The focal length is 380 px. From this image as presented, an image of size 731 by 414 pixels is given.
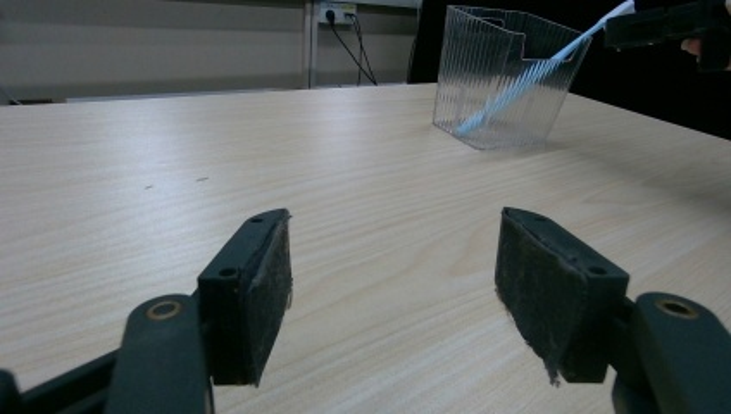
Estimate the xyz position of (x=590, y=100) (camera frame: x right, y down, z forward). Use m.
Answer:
(0.358, -0.169, 0.592)

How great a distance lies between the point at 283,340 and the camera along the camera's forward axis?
0.504 ft

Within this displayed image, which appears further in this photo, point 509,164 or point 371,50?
point 371,50

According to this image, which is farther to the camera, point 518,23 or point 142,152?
point 518,23

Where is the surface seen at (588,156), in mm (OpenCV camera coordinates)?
(228, -52, 380)

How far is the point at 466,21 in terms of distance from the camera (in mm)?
331

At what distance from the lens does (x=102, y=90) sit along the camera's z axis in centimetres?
126.1

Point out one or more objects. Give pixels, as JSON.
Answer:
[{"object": "clear bin", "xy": [507, 78]}]

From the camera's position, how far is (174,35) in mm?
1287

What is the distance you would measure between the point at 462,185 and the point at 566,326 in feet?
0.739

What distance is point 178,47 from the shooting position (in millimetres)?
1314

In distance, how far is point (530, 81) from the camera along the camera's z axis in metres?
0.332

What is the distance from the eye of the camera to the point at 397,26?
1.708 meters

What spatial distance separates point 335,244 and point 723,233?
0.928 feet

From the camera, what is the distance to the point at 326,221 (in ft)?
0.756

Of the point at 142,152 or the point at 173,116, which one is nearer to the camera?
the point at 142,152

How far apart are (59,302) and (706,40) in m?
0.445

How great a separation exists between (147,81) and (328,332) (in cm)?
147.2
